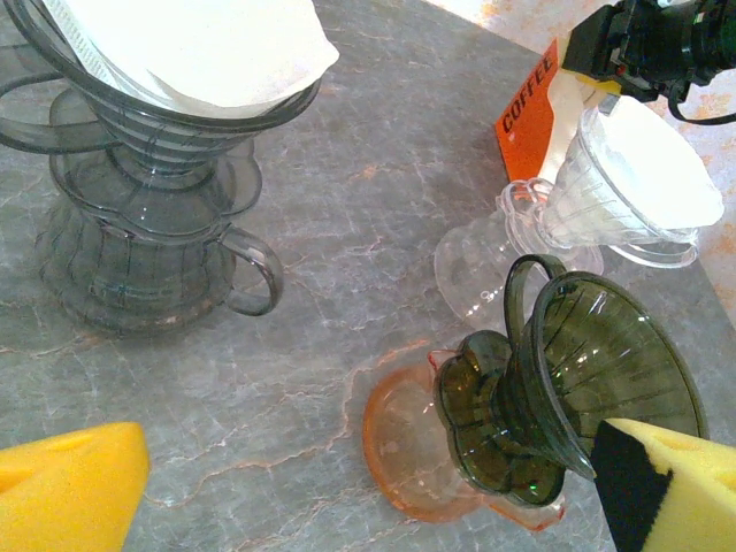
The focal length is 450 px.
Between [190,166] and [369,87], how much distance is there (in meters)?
0.338

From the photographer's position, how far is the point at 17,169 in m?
0.282

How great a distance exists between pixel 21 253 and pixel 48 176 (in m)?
0.058

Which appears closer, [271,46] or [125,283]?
[271,46]

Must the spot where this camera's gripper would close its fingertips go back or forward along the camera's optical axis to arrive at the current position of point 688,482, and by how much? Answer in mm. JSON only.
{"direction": "back", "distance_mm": 27}

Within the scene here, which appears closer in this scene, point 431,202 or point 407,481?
point 407,481

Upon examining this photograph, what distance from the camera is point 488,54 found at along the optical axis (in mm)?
658

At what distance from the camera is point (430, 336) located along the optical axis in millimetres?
372

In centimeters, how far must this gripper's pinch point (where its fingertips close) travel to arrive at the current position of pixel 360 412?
22.8

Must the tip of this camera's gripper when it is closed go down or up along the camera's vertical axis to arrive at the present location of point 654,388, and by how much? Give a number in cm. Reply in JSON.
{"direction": "down", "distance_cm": 2.1}

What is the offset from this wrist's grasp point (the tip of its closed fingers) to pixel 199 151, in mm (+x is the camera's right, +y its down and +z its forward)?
(-64, -83, 81)

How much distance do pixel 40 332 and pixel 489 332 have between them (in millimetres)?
256

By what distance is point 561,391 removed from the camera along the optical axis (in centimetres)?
25.2

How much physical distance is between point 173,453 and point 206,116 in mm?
192

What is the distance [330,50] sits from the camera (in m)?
0.169

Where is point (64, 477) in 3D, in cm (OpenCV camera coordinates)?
(-4.7, 3.2, 7.1)

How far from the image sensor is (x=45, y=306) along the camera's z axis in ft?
0.837

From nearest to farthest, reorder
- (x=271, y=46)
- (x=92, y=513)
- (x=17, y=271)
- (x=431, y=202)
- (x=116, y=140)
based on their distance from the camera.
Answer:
(x=92, y=513), (x=271, y=46), (x=116, y=140), (x=17, y=271), (x=431, y=202)

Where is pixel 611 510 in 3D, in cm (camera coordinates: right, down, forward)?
(4.9, 4.5, 8.7)

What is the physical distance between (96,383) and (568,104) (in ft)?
1.539

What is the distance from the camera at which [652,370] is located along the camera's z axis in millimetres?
227

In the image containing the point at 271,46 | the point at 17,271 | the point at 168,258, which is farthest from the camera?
the point at 17,271

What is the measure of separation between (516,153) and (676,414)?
1.205 feet

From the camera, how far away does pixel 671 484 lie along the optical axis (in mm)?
70

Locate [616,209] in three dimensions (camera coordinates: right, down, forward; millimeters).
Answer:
(148, -39, 261)

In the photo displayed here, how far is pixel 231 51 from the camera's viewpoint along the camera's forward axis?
145 millimetres
